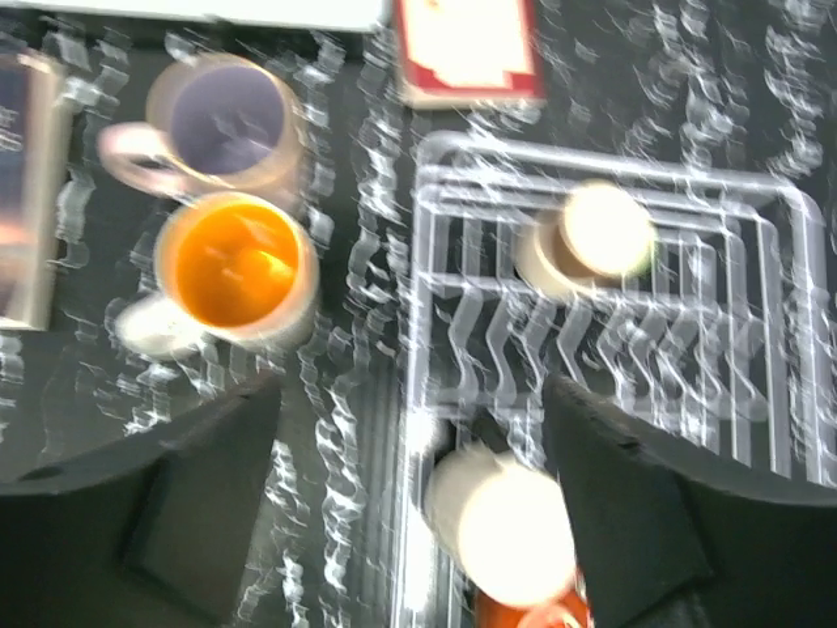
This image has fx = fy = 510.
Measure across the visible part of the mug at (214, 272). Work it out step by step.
Physical size ≈ 8.9 cm
Edge pixels: (207, 195), (220, 338)
Size in pixels = sqrt((220 - 207)^2 + (338 - 195)^2) = 144 px
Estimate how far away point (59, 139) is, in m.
0.412
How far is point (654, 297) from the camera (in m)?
0.488
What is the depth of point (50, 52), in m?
0.420
